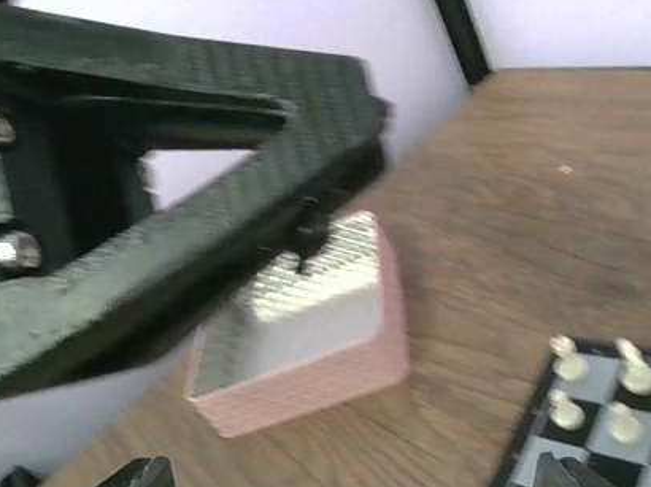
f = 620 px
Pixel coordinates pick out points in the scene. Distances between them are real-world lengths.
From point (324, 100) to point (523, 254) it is 0.431 m.
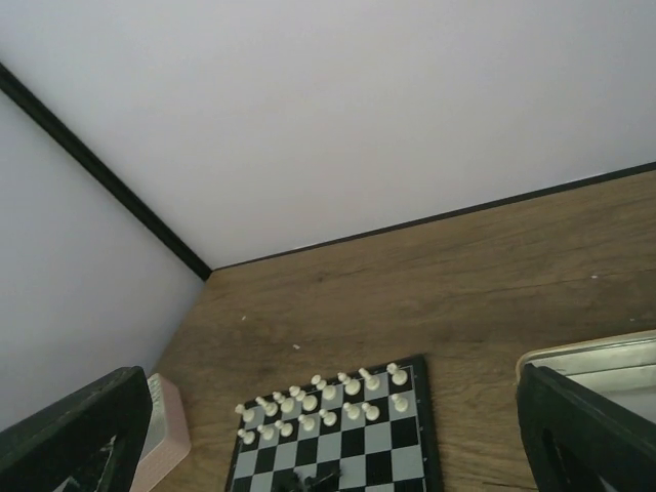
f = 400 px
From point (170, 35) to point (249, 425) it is 0.600 m.
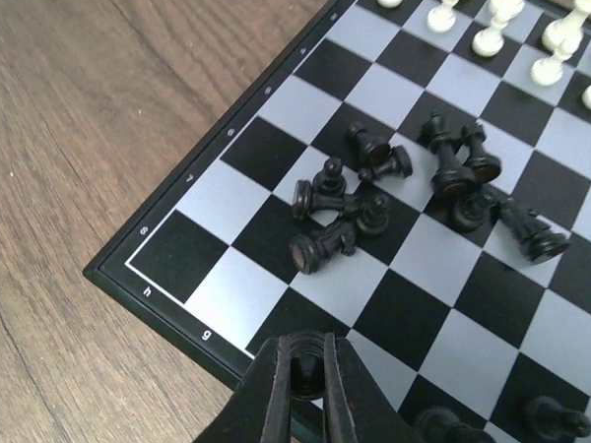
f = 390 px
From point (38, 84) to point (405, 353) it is 0.241 m.
